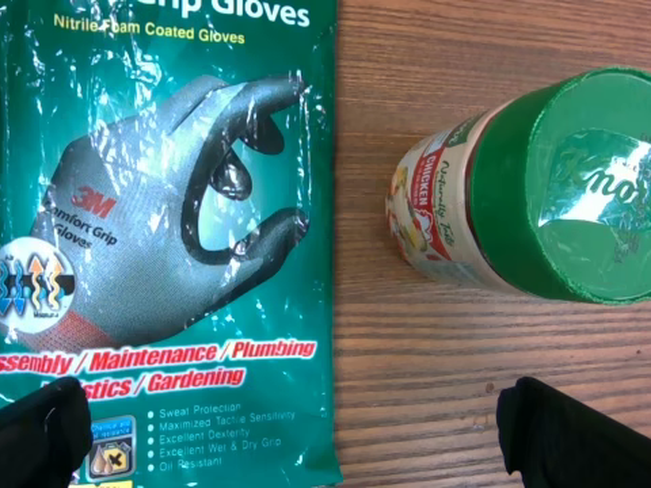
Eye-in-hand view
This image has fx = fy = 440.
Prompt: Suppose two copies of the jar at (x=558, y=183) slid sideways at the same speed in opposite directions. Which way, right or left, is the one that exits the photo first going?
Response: right

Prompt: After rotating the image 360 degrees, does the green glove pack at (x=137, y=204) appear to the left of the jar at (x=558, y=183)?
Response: yes

